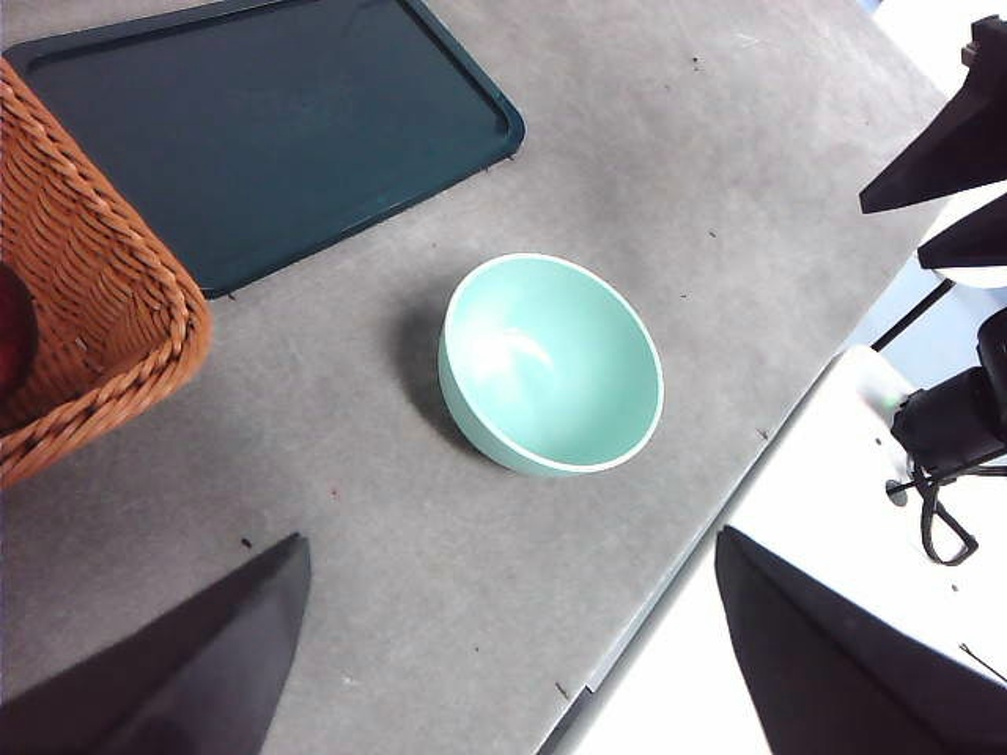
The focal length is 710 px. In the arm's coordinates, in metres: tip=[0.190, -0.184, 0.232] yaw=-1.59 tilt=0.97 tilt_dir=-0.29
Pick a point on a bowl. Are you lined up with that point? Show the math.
Bowl: at (546, 360)
Going straight down, the gripper lands at: (329, 715)
Gap right in the picture ≈ 0.096 m
Gap up in the picture ≈ 0.189 m
Picture right, in the arm's axes = (cos(yaw), sin(yaw)) = (cos(-1.59), sin(-1.59)) = (-0.019, -1.000)
Picture up, in the arm's axes = (-sin(yaw), cos(yaw)) = (1.000, -0.019)
Move = gap right * picture right + gap up * picture up = 0.096 * (-0.019, -1.000) + 0.189 * (1.000, -0.019) = (0.187, -0.100) m
Target = tip + move = (0.190, -0.184) + (0.187, -0.100) = (0.377, -0.284) m
Length of the move = sqrt(0.187^2 + (-0.100)^2) = 0.212 m
Lined up (within 0.02 m)? 0.212 >= 0.02, so no
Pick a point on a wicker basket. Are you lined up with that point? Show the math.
Wicker basket: at (123, 315)
Going straight down, the gripper lands at: (329, 715)
Gap right in the picture ≈ -0.109 m
Gap up in the picture ≈ 0.136 m
Picture right, in the arm's axes = (cos(yaw), sin(yaw)) = (cos(-1.59), sin(-1.59)) = (-0.019, -1.000)
Picture up, in the arm's axes = (-sin(yaw), cos(yaw)) = (1.000, -0.019)
Move = gap right * picture right + gap up * picture up = -0.109 * (-0.019, -1.000) + 0.136 * (1.000, -0.019) = (0.138, 0.106) m
Target = tip + move = (0.190, -0.184) + (0.138, 0.106) = (0.328, -0.078) m
Length of the move = sqrt(0.138^2 + 0.106^2) = 0.174 m
Lined up (within 0.02 m)? 0.174 >= 0.02, so no
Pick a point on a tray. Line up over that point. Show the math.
Tray: at (263, 129)
Going straight down, the gripper lands at: (329, 715)
Gap right in the picture ≈ -0.080 m
Gap up in the picture ≈ 0.293 m
Picture right, in the arm's axes = (cos(yaw), sin(yaw)) = (cos(-1.59), sin(-1.59)) = (-0.019, -1.000)
Picture up, in the arm's axes = (-sin(yaw), cos(yaw)) = (1.000, -0.019)
Move = gap right * picture right + gap up * picture up = -0.080 * (-0.019, -1.000) + 0.293 * (1.000, -0.019) = (0.295, 0.074) m
Target = tip + move = (0.190, -0.184) + (0.295, 0.074) = (0.485, -0.110) m
Length of the move = sqrt(0.295^2 + 0.074^2) = 0.304 m
Lined up before moving (within 0.02 m)? 0.304 >= 0.02, so no
